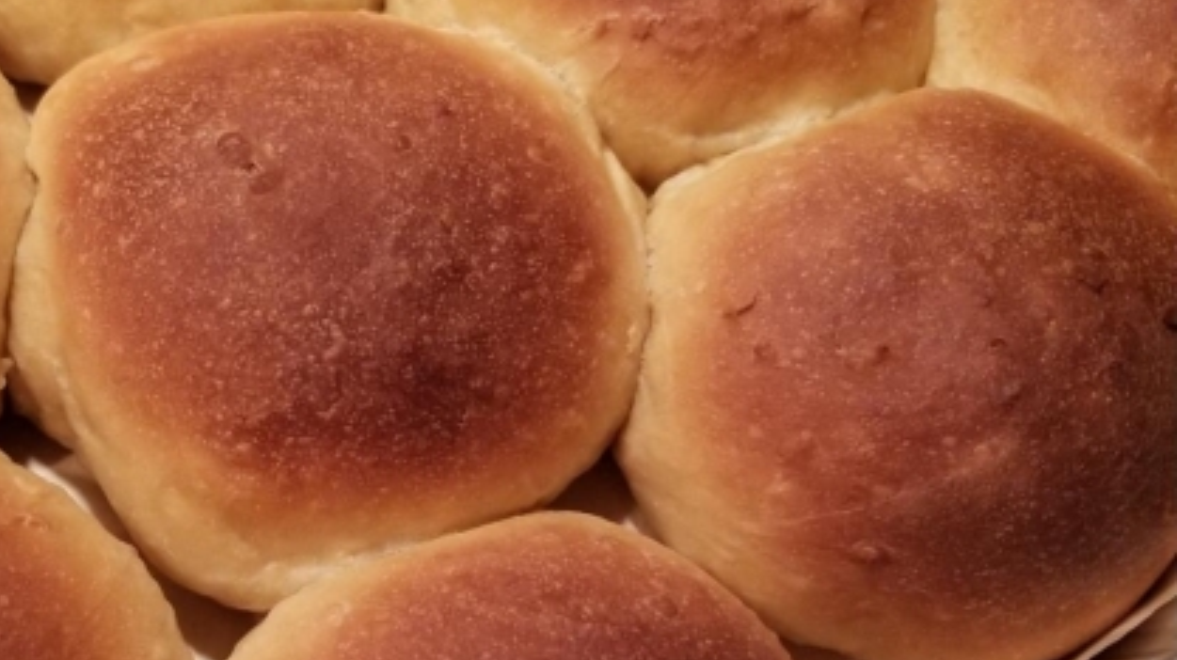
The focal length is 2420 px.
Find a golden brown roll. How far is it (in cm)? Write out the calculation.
Pixel: (323, 291)
Opposite edges: (12, 303), (639, 286)
Apparent size = √((639 − 12)² + (303 − 286)²) = 627 px
True size ≈ 8.2 cm
Depth = focal length × true size ÷ apparent size = 2420 × 8.2 ÷ 627 = 31.6 cm
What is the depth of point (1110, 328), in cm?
31.6
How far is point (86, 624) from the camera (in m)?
0.302
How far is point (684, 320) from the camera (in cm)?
32.6
